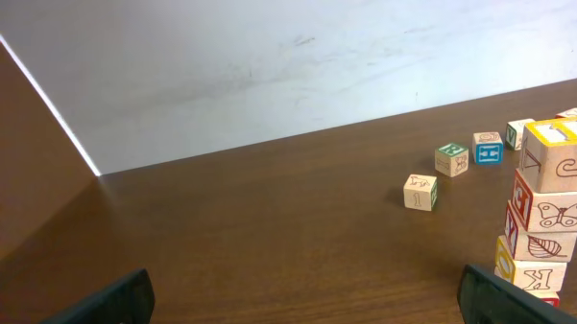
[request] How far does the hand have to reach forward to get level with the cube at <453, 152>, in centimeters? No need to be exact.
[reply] Around 29 centimeters to go.
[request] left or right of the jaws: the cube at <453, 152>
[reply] right
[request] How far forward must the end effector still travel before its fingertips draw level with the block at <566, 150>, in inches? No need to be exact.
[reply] I'd say 3 inches.
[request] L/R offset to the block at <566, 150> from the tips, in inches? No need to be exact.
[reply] Roughly 5 inches right.
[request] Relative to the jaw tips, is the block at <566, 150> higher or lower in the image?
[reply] The block at <566, 150> is higher in the image.
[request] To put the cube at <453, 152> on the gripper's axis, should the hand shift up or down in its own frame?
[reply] Shift down.
